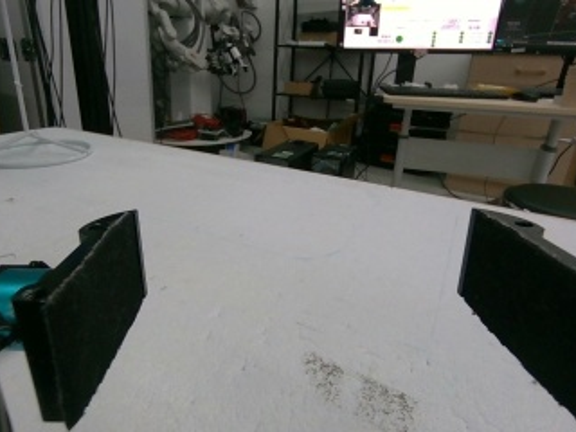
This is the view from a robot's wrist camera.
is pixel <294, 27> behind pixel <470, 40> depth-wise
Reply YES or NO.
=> YES.
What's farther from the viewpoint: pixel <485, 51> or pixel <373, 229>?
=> Pixel <485, 51>.
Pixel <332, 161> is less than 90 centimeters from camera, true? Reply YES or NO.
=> NO.
